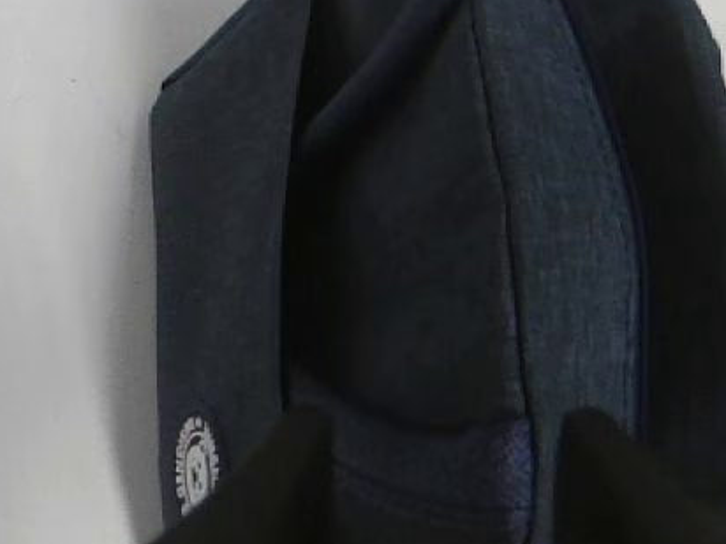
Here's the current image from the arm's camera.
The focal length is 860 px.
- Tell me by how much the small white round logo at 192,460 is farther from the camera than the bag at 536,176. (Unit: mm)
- 89mm.
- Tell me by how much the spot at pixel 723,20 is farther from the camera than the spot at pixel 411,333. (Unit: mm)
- 320mm.
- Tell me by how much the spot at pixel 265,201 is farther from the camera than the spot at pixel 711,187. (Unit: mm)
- 36mm.
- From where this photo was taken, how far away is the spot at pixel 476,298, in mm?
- 170mm.
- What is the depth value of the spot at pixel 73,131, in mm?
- 343mm.
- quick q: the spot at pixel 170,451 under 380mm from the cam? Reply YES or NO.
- YES.
